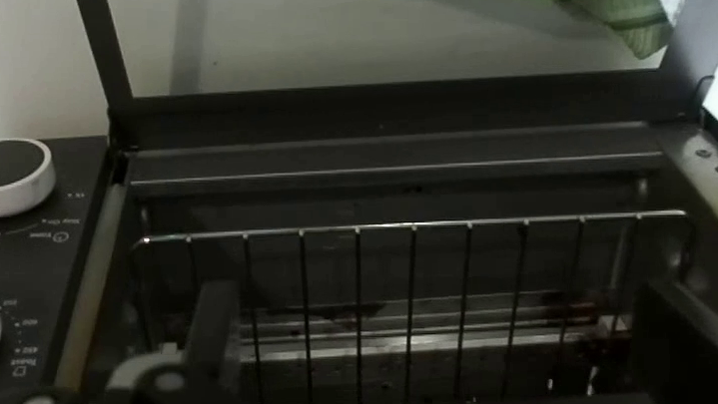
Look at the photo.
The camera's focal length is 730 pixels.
What's the camera depth reading for point 248,199 (millimetres)? ~323 millimeters.
Could you estimate how far point 607,24 is from the camera (millimetres)? ~337 millimeters.
Work out how far point 388,236 is from the camera's viewpoint. (in millimetres) ~310 millimeters.
Looking at this photo, what's the depth of point 677,367 (millimetres)? ~146 millimeters.
Tell me how far into the scene point 663,119 sits, measured from the camera. (in millimetres) ~357 millimeters.
Point 688,339 is how far from the camera (millimetres)? ~142 millimeters.
What distance is there between point 248,199 and point 688,339 (millimetres)? ~214 millimeters.
